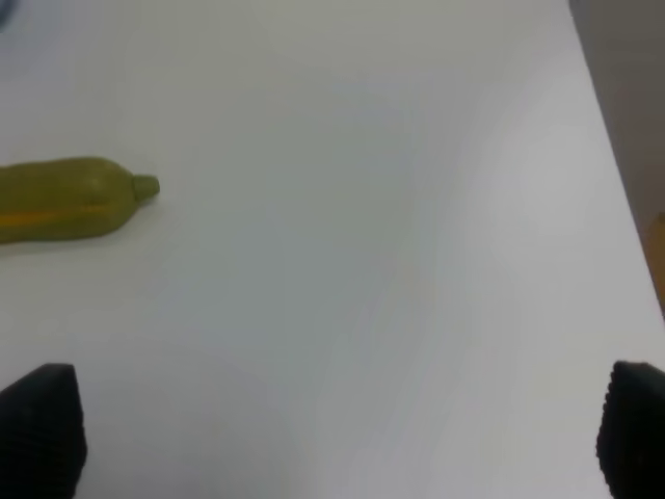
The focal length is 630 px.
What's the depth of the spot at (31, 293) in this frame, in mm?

405

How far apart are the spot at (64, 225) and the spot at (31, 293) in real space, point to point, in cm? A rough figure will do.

5

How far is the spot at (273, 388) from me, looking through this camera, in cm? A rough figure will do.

38

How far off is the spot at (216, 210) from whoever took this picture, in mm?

444

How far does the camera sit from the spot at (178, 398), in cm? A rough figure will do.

37

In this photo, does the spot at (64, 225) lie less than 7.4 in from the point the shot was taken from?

no

